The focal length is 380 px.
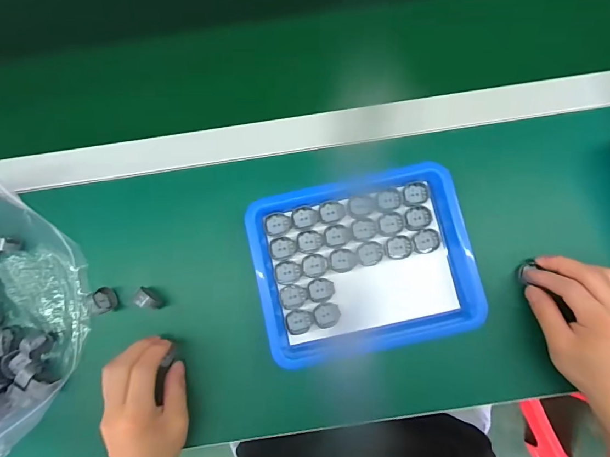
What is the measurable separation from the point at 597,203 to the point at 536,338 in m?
0.21

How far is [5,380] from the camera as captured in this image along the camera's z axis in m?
0.39

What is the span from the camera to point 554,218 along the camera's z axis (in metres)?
0.51

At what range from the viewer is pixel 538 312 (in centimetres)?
37.6

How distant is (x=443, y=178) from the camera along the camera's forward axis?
1.288ft

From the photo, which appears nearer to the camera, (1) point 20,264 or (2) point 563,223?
(1) point 20,264

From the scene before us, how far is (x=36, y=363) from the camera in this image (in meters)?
0.39

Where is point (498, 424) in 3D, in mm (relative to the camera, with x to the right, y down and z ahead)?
(557, 563, 1092)

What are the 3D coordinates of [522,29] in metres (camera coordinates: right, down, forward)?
(0.417, -0.382, 0.728)

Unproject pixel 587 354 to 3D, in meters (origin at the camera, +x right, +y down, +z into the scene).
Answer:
(0.254, 0.114, 0.342)

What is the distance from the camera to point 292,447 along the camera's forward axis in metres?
0.48

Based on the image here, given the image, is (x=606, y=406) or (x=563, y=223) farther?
(x=563, y=223)

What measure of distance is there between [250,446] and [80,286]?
30.9 cm

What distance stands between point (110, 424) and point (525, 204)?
562mm

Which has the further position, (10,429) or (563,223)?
(563,223)

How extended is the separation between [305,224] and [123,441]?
0.26 m

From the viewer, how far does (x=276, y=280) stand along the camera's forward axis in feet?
1.31

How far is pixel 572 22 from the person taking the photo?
69.2 cm

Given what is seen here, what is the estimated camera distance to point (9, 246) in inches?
16.05

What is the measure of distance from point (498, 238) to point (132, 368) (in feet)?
1.67

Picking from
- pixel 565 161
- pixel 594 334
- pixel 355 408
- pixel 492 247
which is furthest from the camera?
pixel 492 247

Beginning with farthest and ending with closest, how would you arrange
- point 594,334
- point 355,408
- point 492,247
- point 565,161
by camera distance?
point 492,247 → point 565,161 → point 355,408 → point 594,334

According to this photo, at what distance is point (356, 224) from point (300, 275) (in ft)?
0.26
